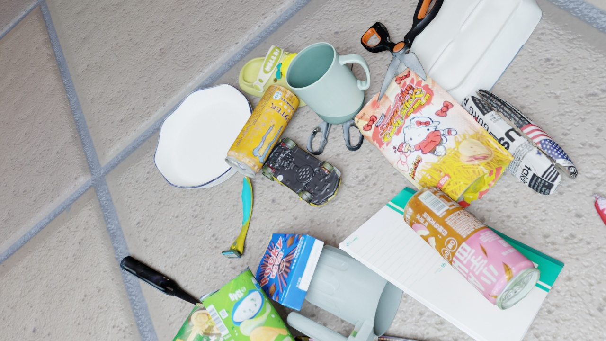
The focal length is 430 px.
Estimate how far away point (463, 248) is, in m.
0.447
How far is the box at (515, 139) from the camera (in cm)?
54.1
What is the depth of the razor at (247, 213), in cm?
69.0
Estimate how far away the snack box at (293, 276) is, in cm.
57.2
